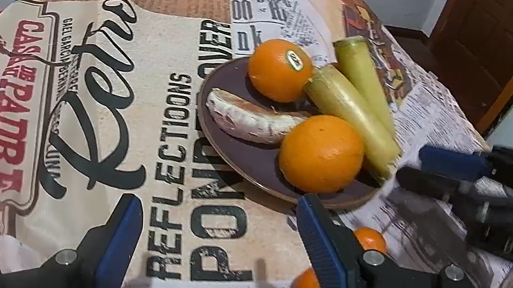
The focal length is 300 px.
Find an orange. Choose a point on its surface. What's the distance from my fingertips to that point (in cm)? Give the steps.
Where the fingertips would meet: at (220, 200), depth ≈ 13.1 cm
Orange: at (281, 68), depth ≈ 26.3 cm
Ahead = object depth − fingertip depth = 26.3 − 13.1 = 13.2 cm
Right of the fingertips ≈ 5.5 cm
Down from the fingertips ≈ -8.5 cm
Straight-line distance = √(ahead² + right² + down²) = √(13.2² + 5.5² + (-8.5)²) = 16.6 cm
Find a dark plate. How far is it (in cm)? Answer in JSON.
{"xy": [254, 161], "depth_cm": 23.3}
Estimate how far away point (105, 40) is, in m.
0.306
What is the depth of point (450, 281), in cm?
5.3
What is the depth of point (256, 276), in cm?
17.8
